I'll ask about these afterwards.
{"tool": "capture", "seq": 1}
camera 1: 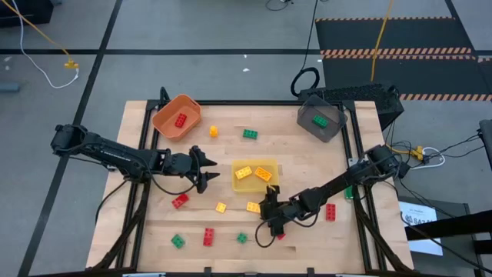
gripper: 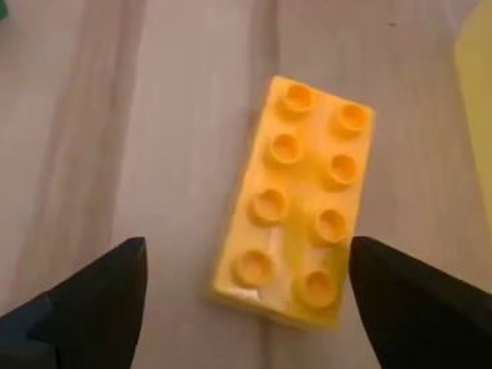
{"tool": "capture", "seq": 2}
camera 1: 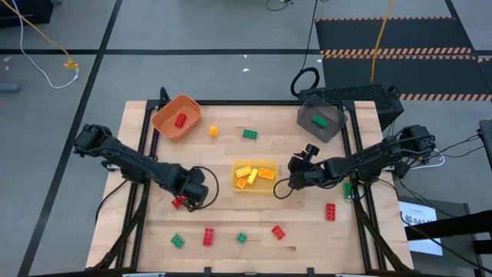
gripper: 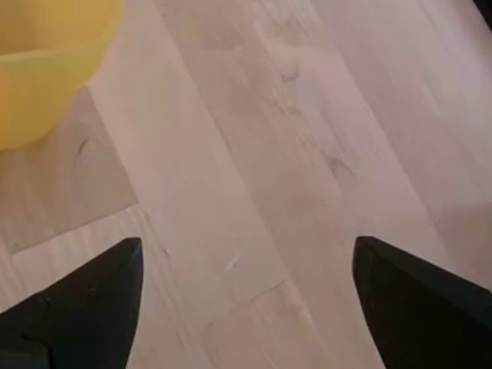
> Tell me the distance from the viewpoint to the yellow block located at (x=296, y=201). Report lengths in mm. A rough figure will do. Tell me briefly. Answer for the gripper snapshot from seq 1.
Estimated at 109 mm.
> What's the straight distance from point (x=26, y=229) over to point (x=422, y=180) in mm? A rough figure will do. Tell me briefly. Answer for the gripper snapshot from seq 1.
I'd say 118 mm.
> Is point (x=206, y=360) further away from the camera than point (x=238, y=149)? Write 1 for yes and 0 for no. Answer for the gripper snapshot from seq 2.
0
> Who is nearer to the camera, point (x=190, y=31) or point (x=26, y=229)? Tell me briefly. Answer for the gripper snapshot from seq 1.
Going with point (x=26, y=229).
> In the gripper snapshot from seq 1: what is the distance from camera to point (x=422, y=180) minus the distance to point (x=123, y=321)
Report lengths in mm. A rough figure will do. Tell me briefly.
It's 59 mm farther away.
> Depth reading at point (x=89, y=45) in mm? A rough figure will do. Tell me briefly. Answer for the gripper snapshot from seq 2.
92 mm from the camera.
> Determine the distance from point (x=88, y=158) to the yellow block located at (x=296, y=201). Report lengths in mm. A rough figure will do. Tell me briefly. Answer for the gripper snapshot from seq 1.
About 59 mm.
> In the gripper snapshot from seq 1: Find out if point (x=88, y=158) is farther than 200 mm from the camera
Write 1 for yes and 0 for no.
0
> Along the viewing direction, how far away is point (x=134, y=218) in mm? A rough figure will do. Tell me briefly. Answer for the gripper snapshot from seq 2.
153 mm from the camera.
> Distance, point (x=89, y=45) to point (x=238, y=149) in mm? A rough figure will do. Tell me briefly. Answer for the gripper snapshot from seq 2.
My estimate is 99 mm.
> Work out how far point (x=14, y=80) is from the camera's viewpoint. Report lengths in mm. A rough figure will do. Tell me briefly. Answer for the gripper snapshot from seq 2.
It's 92 mm away.
